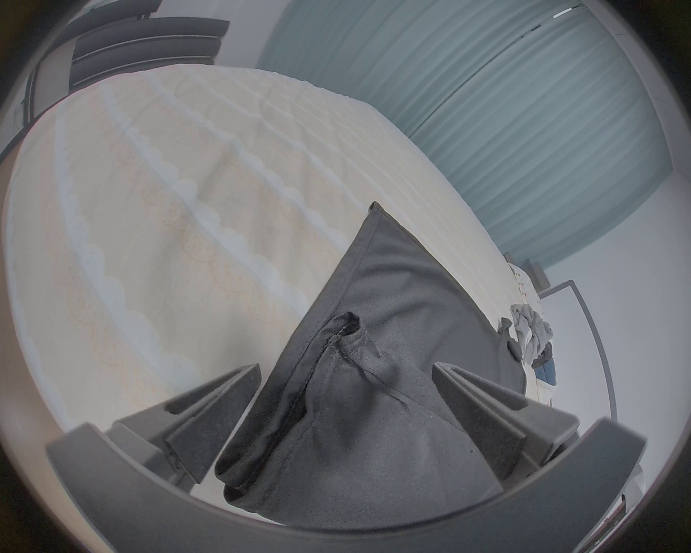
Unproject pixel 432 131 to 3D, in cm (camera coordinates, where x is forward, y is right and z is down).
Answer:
(107.5, 64.3, -106.2)

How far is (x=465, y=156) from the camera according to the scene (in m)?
1.085

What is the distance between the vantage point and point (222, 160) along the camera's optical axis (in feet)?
0.429

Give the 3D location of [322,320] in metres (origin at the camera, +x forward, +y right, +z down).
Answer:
(0.128, -0.016, 0.030)

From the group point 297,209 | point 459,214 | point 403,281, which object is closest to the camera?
point 297,209

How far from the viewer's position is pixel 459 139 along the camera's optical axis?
1033 mm

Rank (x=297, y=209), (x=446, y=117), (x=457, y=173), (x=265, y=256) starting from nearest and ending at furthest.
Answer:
(x=265, y=256) < (x=297, y=209) < (x=446, y=117) < (x=457, y=173)

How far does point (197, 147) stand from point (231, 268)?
0.130m

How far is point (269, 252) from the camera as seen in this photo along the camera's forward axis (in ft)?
0.415

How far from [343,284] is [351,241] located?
0.054m

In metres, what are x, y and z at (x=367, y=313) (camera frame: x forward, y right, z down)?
(0.151, 0.019, 0.030)

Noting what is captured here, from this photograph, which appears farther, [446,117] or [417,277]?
[446,117]

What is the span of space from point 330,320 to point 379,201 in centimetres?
19.9

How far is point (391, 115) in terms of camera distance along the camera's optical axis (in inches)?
43.92

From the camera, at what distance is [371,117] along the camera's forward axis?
2.052 feet

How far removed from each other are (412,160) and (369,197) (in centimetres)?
48.6

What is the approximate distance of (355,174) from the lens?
25.4 centimetres

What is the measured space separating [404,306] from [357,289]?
56 millimetres

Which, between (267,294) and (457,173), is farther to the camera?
(457,173)

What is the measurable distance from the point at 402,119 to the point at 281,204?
60.73 inches

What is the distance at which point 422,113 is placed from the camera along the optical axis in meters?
1.024

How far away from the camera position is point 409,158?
1.816ft

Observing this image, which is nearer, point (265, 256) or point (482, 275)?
point (265, 256)
